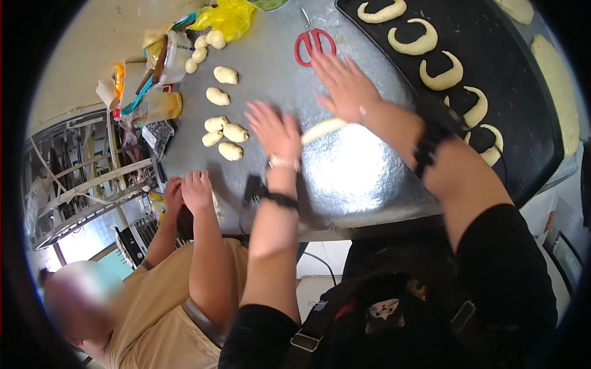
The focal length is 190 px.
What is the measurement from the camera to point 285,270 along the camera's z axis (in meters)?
0.307

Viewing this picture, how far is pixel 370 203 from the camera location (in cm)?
40.5

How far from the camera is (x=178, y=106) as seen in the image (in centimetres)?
50.8

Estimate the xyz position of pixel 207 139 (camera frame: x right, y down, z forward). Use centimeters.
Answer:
(-29.3, -13.1, 48.2)

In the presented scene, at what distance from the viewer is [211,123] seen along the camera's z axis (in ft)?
1.493

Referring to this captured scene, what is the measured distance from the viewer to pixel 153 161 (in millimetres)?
723

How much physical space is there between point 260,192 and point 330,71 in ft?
0.864

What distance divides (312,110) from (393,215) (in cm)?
28.5

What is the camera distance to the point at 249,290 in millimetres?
268

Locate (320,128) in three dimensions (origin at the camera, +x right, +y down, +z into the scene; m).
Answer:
(0.025, -0.116, 0.384)

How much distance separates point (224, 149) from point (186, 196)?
17.0 cm

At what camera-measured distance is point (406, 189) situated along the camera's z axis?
0.363 meters

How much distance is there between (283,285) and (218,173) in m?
0.396

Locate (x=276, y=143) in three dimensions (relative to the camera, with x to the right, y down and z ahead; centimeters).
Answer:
(-6.7, -8.6, 38.9)

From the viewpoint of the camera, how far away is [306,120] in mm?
391

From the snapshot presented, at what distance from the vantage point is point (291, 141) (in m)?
0.380
